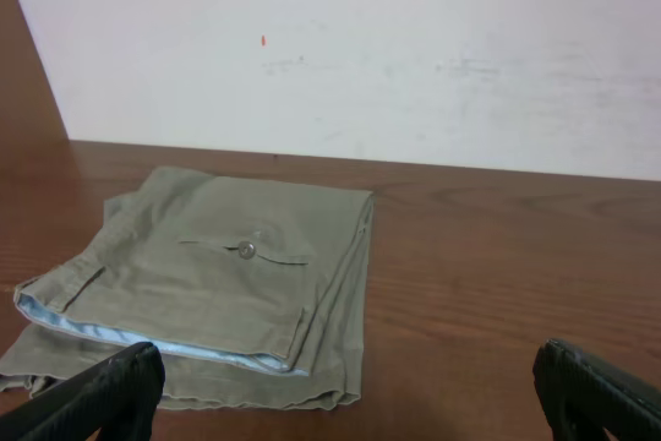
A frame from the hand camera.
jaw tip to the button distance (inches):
11
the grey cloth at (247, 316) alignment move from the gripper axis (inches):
3 to the left, 5 down
